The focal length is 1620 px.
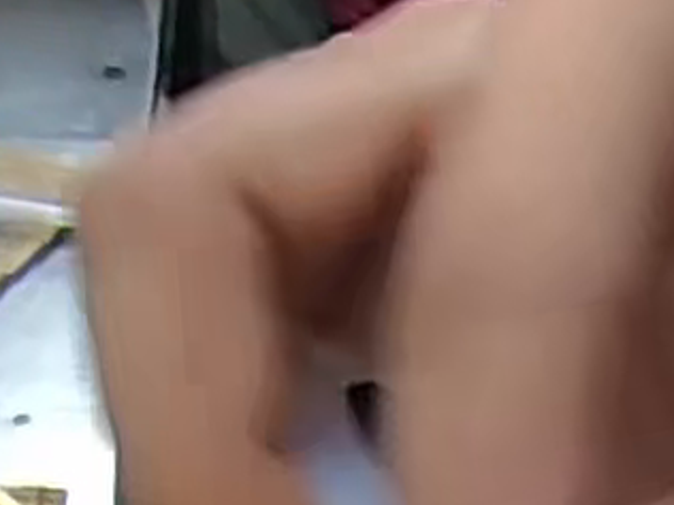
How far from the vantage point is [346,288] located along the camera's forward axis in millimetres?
144

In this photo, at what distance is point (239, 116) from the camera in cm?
15.0

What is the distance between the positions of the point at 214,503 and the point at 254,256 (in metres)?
0.02

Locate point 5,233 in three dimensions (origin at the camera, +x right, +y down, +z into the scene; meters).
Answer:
(-0.114, -0.007, 0.561)

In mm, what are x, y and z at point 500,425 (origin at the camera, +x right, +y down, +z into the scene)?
(13, 13, 125)

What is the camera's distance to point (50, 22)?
2.288ft

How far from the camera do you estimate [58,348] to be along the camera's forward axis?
522 mm

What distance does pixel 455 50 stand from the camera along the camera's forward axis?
0.534ft

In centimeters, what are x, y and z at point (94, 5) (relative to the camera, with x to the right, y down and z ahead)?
(-10.7, -10.9, 71.8)

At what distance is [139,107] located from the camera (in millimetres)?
664

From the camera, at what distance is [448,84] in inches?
6.31

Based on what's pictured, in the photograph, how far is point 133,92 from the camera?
662mm

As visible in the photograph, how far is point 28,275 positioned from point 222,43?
504 millimetres

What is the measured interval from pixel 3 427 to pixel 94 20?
26.5cm

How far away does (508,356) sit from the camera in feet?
0.41

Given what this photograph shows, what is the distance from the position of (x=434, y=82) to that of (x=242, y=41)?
0.90 m
